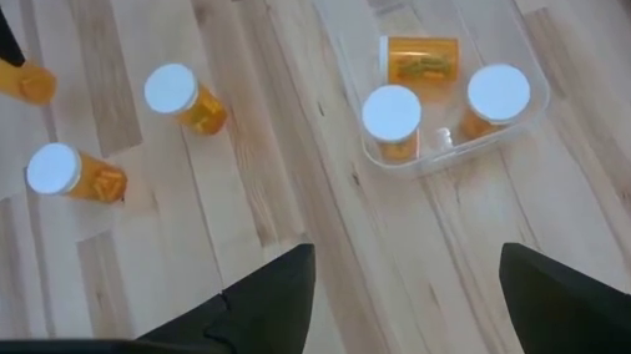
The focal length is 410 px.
> A tool is carried from the pill bottle at (24,82) straight over to the white cap at (392,106). Does it head left or right in the picture?
right
> Moving the pill bottle at (24,82) away from the photo's centre by pulling: which side is the puller on, right or left?
left
